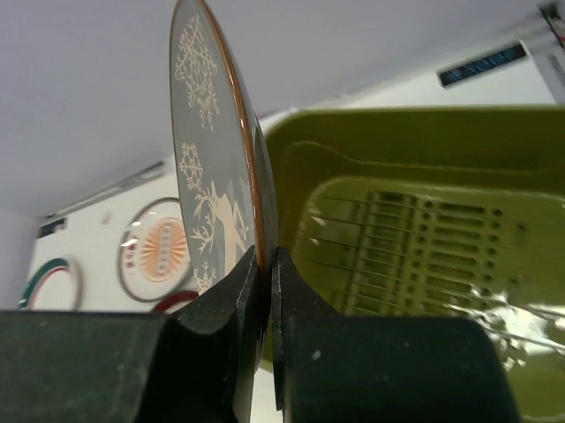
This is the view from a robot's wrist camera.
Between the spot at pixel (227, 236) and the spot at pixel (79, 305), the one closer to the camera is the spot at pixel (227, 236).
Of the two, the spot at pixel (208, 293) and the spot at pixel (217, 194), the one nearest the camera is the spot at pixel (208, 293).
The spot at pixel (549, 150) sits 13.0 inches from the camera.
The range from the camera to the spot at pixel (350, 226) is 18.8 inches.
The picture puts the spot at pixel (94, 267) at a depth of 28.9 inches.
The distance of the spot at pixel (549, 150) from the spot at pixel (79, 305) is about 32.5 inches.
